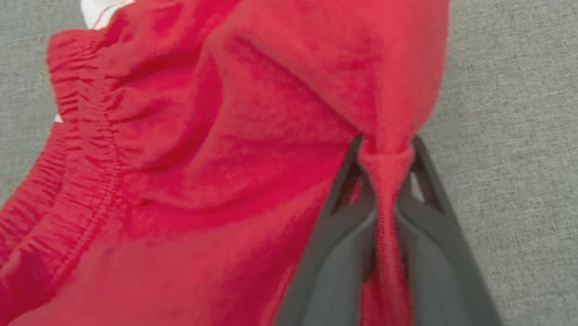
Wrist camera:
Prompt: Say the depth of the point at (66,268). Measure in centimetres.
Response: Roughly 15.8 cm from the viewpoint.

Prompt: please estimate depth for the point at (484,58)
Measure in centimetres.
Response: I'd say 17.6 cm.

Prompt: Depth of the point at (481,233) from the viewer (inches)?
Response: Roughly 6.2 in from the viewpoint.

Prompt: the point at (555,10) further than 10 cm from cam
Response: yes

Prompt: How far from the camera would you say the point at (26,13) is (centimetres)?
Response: Looks like 22.6 cm.

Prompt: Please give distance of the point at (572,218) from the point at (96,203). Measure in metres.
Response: Somewhere around 0.161 m.

